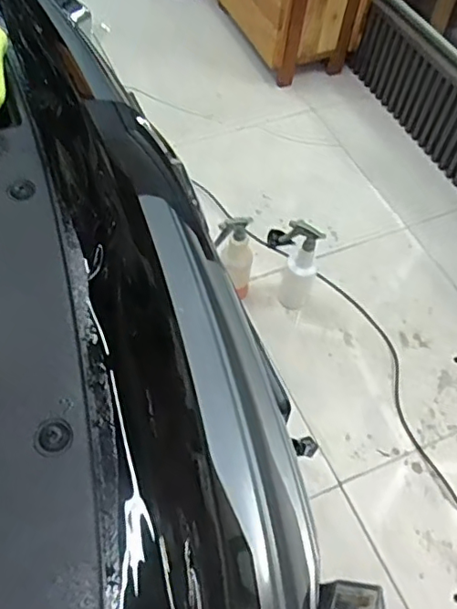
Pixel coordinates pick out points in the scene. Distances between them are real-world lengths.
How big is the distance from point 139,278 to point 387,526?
1133 millimetres

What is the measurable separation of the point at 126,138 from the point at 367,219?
56.33 inches

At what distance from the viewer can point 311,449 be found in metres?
1.432

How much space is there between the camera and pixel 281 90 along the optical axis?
220.4cm

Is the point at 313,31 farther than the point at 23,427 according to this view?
Yes

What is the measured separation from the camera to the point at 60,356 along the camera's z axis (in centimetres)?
36.0

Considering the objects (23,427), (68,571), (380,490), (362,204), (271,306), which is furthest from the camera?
(362,204)

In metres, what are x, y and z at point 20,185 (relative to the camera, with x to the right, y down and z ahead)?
(-0.160, -0.091, 0.438)

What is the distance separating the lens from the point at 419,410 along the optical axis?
1.526 metres

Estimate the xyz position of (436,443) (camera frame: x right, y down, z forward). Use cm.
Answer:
(51.1, 34.2, 148.4)

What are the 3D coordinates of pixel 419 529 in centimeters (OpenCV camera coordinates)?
(42.5, 50.2, 135.2)

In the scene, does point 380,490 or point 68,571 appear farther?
point 380,490

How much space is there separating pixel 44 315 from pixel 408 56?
5.962 feet

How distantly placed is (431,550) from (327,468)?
0.901 ft

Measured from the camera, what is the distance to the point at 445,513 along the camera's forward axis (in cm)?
138.4

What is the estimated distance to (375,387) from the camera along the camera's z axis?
5.031 ft

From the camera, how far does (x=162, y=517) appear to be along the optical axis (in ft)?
1.136

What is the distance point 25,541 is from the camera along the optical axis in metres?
0.300

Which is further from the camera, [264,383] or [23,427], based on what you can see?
[264,383]

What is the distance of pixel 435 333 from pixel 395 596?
68.9cm

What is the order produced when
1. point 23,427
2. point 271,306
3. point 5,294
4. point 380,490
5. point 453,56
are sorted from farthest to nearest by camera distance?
point 453,56, point 271,306, point 380,490, point 5,294, point 23,427

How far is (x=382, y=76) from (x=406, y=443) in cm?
127.6

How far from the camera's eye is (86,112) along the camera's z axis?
1.737ft
